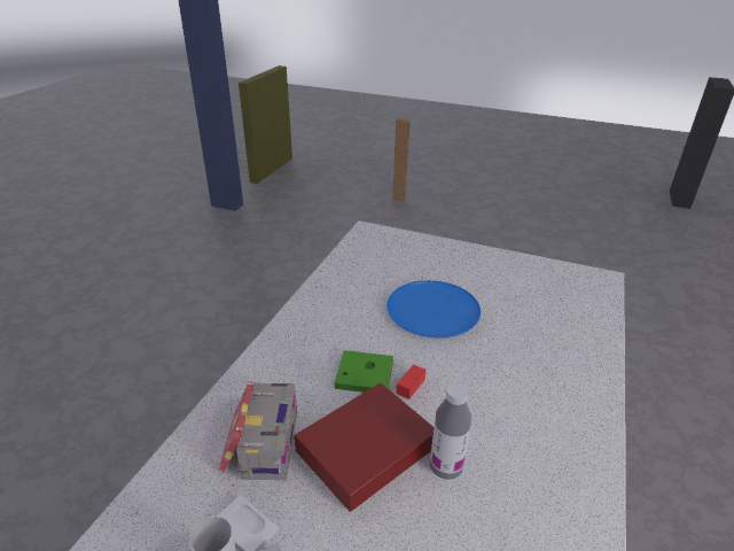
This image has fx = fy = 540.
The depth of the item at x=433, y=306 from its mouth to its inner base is 1.1 cm.
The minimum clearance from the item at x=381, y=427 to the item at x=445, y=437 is 0.8 cm.
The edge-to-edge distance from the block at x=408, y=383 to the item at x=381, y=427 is 2.9 cm.
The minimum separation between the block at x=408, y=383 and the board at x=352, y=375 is 1.5 cm.
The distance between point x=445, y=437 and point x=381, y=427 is 12.0 cm.
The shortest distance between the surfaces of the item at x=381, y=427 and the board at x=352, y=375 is 0.9 cm.
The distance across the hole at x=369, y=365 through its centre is 2.2 cm.
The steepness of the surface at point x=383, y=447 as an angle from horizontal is 0 deg.
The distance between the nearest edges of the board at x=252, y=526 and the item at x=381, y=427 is 9.3 cm.
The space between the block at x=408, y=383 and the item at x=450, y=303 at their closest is 10.1 cm.
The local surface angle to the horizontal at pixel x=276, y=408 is 0 deg.
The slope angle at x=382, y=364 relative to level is 0 deg.
